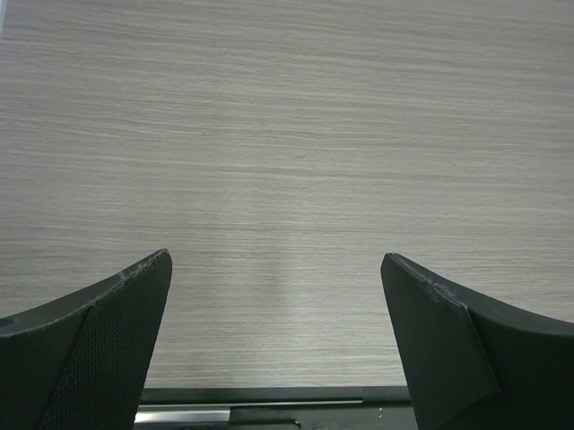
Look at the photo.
Question: distance from camera to the surface at (366, 91) (inches)? Number only.
Answer: 16.8

Question: Calculate the distance from the surface at (444, 324) to the surface at (7, 107). Use inches. Number only.
Answer: 18.3

Question: How far back from the lens is the surface at (429, 116) (inches)? Number only.
Answer: 16.9

Question: I need the actual distance from the surface at (560, 159) to the surface at (429, 116), not the on-screen one. Use inches. Number only.
Answer: 7.1

Question: Give me the range from the camera to the surface at (7, 107). Use inches. Number only.
Answer: 14.7

Question: Is the surface at (360, 120) in excess of 9 inches from the lens?
Answer: yes

Question: Under 40 inches from the camera, the surface at (169, 43)?
Answer: yes

Question: Which is nearer in depth, the surface at (444, 324) or the surface at (560, 159)?
Answer: surface at (444, 324)

